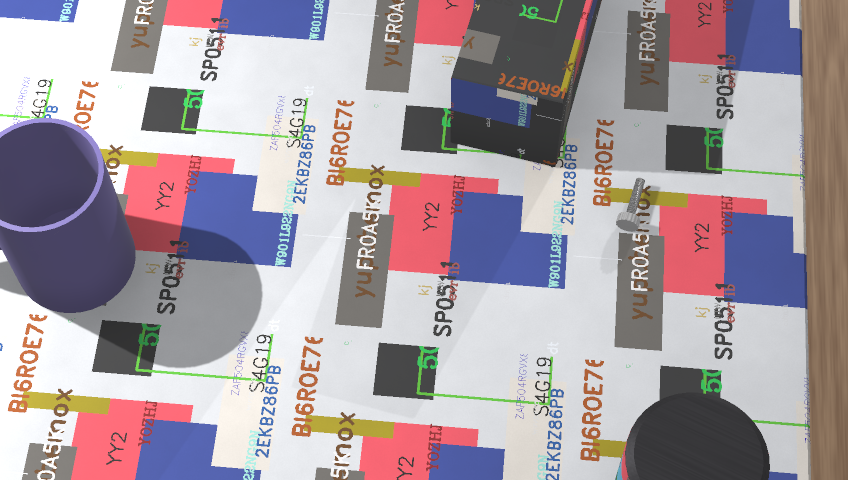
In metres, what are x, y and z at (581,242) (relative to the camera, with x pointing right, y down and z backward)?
(0.098, 0.002, -0.993)

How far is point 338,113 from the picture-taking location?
103.8cm

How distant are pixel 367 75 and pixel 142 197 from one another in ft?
0.553

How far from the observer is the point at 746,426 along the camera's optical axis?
0.820 metres

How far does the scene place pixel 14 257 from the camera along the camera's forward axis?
0.918 m

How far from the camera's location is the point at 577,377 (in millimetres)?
951

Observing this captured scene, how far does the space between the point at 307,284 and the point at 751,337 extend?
0.273 metres

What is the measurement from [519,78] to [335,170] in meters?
0.140

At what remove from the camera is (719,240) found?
0.993 meters

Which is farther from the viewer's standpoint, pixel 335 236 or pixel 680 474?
pixel 335 236

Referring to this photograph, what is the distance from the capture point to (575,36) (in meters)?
0.971

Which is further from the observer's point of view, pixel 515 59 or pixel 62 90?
pixel 62 90

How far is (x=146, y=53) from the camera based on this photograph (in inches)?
41.76

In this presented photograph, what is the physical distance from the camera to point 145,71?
3.458 ft

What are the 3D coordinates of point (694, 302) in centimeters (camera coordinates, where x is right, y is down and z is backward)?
(16.6, 3.8, -97.3)

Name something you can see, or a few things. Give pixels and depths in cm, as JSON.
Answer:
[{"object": "bolt", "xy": [630, 216], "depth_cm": 98.5}]

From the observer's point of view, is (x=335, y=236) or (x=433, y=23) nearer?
(x=335, y=236)

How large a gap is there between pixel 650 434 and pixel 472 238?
221 mm
